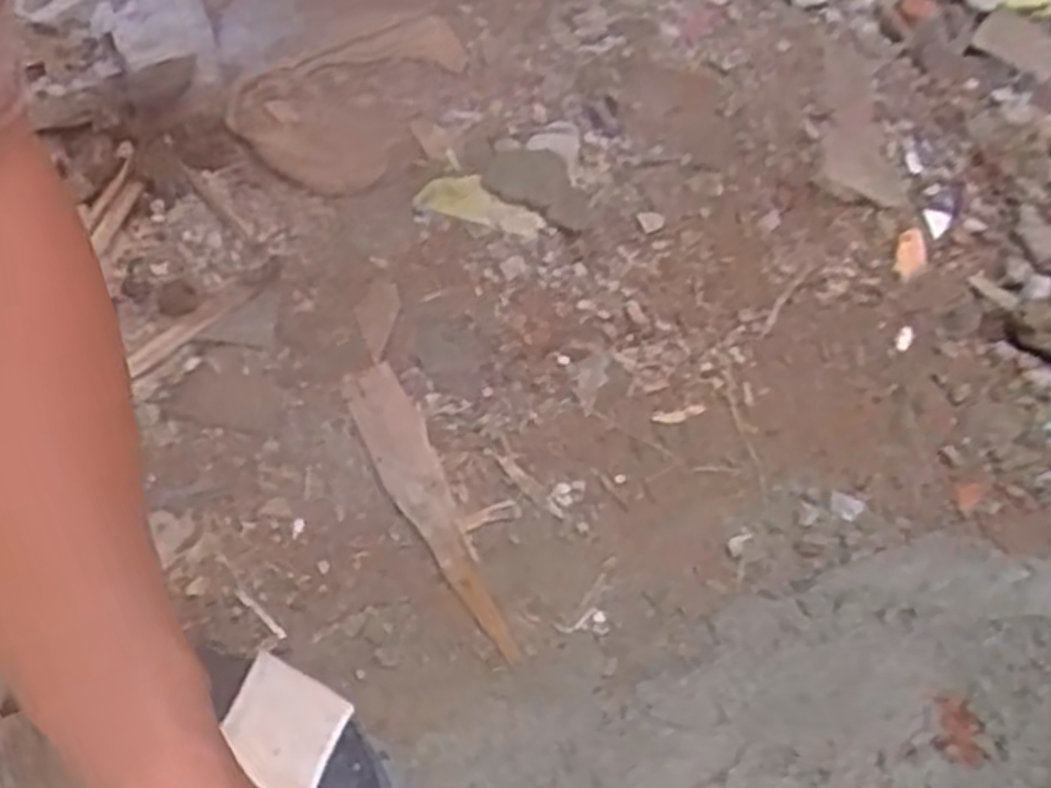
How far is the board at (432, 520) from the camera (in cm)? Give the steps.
Edges: (376, 362), (507, 659)
Real size ≈ 25.5 cm
Size in pixels = √((507 - 376)² + (659 - 362)²) = 325 px
Focal length ≈ 1120 px
Depth = focal length × real size / size in pixels = 1120 × 25.5 / 325 = 87.9 cm
